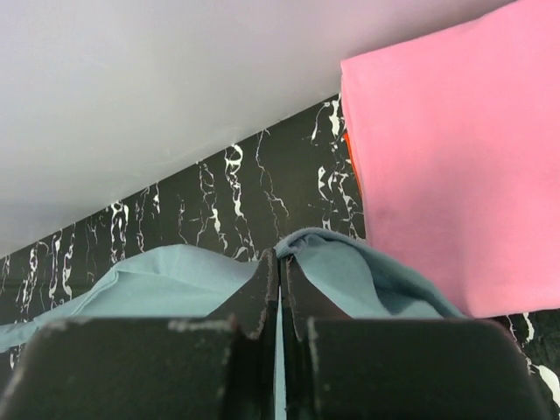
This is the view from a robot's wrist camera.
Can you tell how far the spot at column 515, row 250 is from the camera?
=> Its depth is about 21.3 centimeters.
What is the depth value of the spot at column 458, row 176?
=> Estimated at 23.7 centimeters.
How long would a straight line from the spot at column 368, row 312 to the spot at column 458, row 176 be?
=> Somewhere around 11.6 centimeters.
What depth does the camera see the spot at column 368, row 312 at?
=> I'd estimate 19.9 centimeters.
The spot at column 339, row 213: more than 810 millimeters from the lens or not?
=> No.
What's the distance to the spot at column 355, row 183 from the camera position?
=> Maybe 32.3 centimeters.
